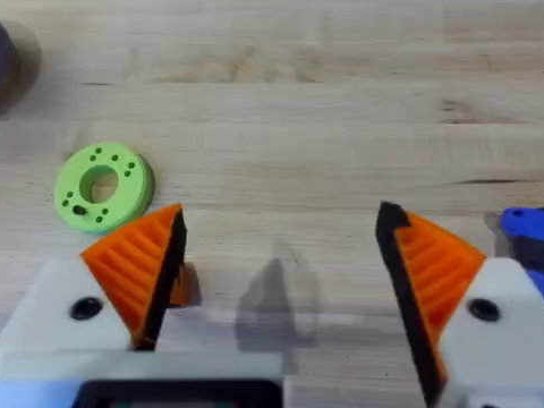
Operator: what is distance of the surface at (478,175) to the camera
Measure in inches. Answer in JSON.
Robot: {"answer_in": 15}
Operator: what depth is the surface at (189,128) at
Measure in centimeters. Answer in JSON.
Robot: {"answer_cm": 42}
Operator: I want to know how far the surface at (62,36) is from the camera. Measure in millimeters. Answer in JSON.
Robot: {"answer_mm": 465}
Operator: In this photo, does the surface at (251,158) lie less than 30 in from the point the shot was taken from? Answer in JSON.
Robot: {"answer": true}
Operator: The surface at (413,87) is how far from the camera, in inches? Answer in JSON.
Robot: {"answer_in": 16}
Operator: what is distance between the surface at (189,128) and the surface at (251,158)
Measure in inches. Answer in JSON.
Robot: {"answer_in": 3}
